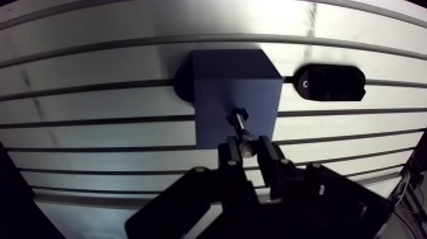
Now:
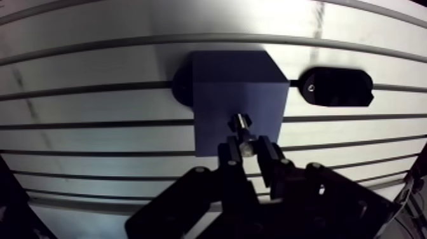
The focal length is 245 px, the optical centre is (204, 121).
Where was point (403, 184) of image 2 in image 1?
[400, 178]
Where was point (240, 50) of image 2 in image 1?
[237, 49]
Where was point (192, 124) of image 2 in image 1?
[193, 120]
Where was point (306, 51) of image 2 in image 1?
[300, 49]
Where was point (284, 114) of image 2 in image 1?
[279, 109]
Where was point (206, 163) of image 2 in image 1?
[207, 156]
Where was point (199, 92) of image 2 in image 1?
[200, 89]
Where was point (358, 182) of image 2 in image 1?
[352, 177]
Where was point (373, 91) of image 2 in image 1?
[366, 86]
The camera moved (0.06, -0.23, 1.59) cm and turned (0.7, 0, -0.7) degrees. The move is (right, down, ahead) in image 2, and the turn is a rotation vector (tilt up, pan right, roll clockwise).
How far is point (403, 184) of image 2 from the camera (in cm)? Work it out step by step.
Same point in image 1: (400, 178)
Lens distortion: too large to triangulate
Depth by eye ≈ 39.6 cm
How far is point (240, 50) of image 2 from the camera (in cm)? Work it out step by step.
Same point in image 1: (237, 49)
Lens distortion: small
Corrected for the turn = (237, 49) rotated by (-0.7, 0, 0.7) degrees = (238, 53)
Disparity in y = 53 - 50 = 3 px, too small to triangulate
Depth by eye ≈ 23.1 cm
